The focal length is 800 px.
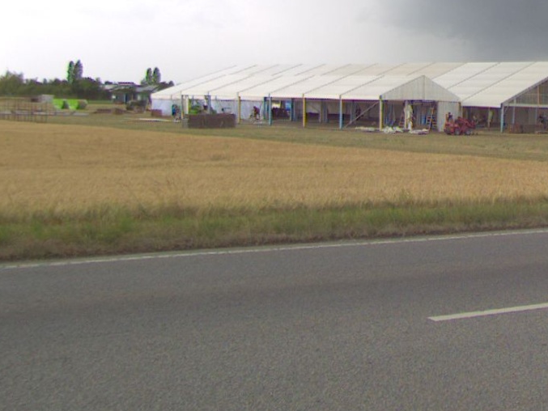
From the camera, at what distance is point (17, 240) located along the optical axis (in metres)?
9.36

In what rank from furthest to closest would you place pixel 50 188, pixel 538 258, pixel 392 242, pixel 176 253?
1. pixel 50 188
2. pixel 392 242
3. pixel 176 253
4. pixel 538 258

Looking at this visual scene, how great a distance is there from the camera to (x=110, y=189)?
47.5 ft

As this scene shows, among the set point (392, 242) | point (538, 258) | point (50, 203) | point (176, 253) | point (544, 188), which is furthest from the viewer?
point (544, 188)

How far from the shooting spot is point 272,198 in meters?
14.0

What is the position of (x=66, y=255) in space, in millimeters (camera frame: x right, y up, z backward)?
(-2134, -476, -9159)

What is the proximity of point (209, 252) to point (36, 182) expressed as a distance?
715 cm

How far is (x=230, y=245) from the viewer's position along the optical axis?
372 inches

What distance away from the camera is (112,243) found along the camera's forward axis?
9.51 m

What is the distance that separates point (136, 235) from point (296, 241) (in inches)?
71.7

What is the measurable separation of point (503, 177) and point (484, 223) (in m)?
7.58

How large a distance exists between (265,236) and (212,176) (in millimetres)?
7525

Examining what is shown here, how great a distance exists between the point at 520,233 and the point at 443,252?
1914 mm

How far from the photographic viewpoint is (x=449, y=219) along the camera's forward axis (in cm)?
1107

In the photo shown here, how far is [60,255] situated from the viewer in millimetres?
9122

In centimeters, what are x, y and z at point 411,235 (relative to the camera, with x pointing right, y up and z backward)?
(172, -38, -992)

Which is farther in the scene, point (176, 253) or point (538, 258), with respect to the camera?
point (176, 253)

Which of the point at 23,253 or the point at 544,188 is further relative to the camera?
the point at 544,188

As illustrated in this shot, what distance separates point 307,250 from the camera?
9.21 m

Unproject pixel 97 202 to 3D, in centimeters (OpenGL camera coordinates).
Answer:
(-266, 8, -1327)

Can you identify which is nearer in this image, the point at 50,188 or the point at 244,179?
the point at 50,188

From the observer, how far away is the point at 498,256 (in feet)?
27.9

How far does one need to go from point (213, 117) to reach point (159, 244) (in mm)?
64490
